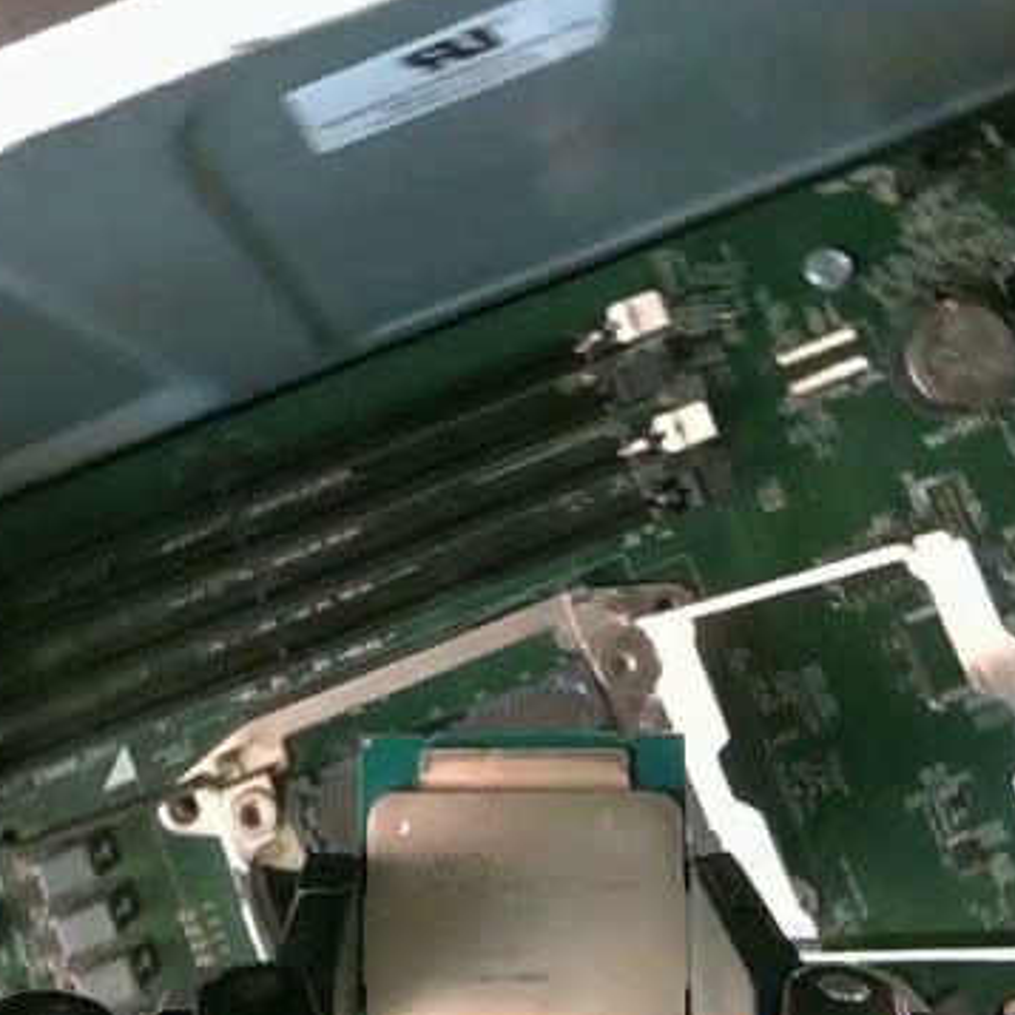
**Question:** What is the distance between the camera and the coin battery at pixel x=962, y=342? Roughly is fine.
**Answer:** 20 centimeters

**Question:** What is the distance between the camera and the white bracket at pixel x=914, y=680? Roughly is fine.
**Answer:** 20 centimeters

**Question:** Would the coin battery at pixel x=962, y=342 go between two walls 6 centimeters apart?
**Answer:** yes

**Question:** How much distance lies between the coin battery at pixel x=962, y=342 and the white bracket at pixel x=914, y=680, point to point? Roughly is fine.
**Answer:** 6 centimeters

